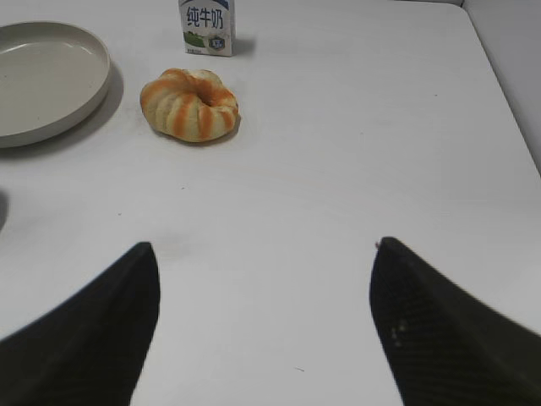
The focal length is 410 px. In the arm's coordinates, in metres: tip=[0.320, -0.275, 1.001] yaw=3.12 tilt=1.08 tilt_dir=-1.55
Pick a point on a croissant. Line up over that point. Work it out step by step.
Croissant: at (187, 105)
Where the gripper would land: (287, 405)
Offset right in the image ≈ -0.086 m
Offset up in the image ≈ 0.259 m
Image right, in the arm's axes = (cos(yaw), sin(yaw)) = (cos(3.12), sin(3.12)) = (-1.000, 0.022)
Image up, in the arm's axes = (-sin(yaw), cos(yaw)) = (-0.022, -1.000)
Move = offset right · image right + offset up · image up = -0.086 · (-1.000, 0.022) + 0.259 · (-0.022, -1.000) = (0.080, -0.261) m
Goal = tip + move = (0.320, -0.275) + (0.080, -0.261) = (0.400, -0.536) m
Distance to move = √(0.080² + (-0.261)²) = 0.273 m
Lined up before the move (within 0.02 m)? 0.273 ≥ 0.02, so no
